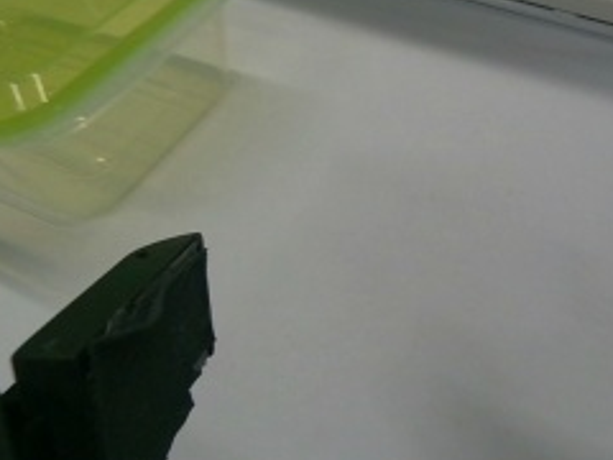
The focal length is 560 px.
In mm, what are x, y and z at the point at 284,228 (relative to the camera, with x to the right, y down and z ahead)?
(-6, 0, 182)

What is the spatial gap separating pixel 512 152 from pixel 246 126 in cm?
9.8

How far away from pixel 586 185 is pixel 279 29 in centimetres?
14.7

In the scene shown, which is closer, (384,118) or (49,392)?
(49,392)

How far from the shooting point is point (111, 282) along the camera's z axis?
0.08 m

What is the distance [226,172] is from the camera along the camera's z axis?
0.658 ft

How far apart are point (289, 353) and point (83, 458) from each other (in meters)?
0.09

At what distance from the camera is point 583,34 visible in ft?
0.71

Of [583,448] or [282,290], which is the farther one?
[282,290]

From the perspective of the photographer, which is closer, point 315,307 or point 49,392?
point 49,392

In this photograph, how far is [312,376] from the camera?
151 mm

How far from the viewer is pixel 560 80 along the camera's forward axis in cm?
20.2

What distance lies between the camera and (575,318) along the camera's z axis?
0.15 meters

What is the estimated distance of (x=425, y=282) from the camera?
161 millimetres

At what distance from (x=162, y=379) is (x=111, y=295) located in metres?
0.01

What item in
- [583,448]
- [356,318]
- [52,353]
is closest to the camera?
[52,353]

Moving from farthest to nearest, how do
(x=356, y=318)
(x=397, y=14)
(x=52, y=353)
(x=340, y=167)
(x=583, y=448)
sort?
1. (x=397, y=14)
2. (x=340, y=167)
3. (x=356, y=318)
4. (x=583, y=448)
5. (x=52, y=353)

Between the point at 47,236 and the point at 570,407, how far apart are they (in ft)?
0.55

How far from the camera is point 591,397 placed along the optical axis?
0.437 ft

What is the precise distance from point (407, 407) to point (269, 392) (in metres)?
0.04

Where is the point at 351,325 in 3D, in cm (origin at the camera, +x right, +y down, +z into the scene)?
(1.3, 2.7, 15.7)

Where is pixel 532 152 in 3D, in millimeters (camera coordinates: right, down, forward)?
(78, -27, 184)

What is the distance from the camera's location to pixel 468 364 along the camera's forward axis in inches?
5.68
